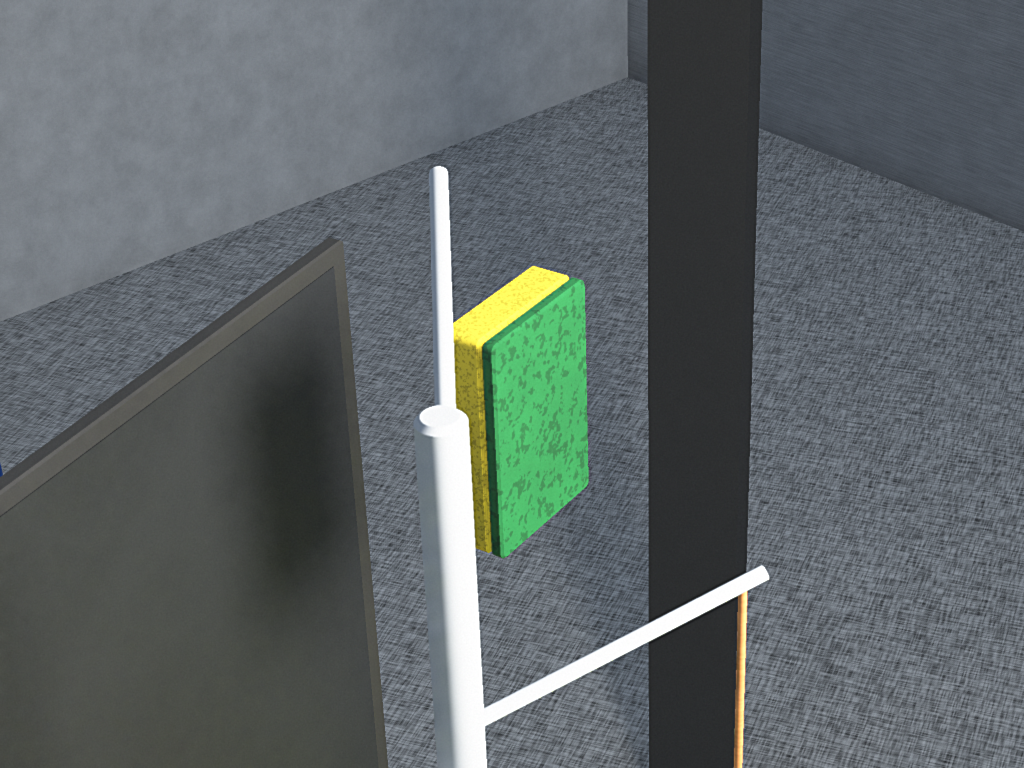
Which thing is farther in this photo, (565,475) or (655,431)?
(655,431)

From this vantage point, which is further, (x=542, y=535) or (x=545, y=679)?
(x=542, y=535)

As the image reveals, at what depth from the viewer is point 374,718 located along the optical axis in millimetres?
1050

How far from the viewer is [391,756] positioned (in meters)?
2.638

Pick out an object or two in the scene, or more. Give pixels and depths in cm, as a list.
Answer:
- sponge (523, 404): 79.5 cm

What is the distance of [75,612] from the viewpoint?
81.1cm

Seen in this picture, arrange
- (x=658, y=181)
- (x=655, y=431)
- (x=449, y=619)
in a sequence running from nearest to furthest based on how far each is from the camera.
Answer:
(x=449, y=619), (x=658, y=181), (x=655, y=431)

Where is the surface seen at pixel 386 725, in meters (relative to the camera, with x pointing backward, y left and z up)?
(-2.690, 0.162, -0.440)

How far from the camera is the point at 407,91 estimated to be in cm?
408.7

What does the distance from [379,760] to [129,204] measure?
2.798 metres

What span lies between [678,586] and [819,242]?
5.106 ft

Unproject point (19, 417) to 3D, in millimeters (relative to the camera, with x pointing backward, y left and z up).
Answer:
(-3375, 797, -54)

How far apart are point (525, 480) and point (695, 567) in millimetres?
1558

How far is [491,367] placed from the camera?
2.528ft

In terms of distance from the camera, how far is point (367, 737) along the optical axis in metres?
1.047

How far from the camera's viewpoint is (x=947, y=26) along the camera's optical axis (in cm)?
377.0

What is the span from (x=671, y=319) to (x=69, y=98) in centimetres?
171.7

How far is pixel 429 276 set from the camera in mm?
3742
